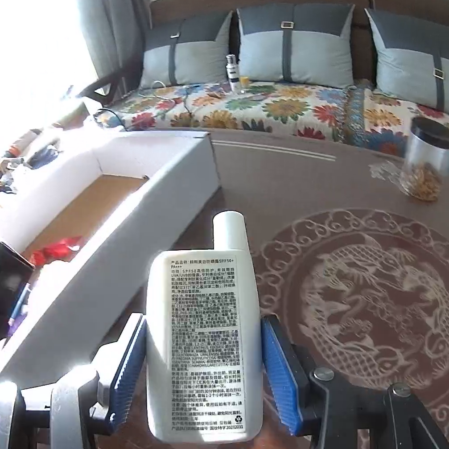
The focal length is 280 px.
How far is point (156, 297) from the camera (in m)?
0.117
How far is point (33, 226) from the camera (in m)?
0.482
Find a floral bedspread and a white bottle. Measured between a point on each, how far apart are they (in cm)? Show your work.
Floral bedspread: at (274, 108), depth ≈ 82.9 cm
White bottle: at (205, 380), depth ≈ 10.2 cm
Gap in the image plane ≈ 59.5 cm
Depth gap = 82.9 - 10.2 = 72.7 cm
Straight-line distance = √(gap in the image plane² + depth gap²) = √(59.5² + 72.7²) = 93.9 cm
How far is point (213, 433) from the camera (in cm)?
9.3
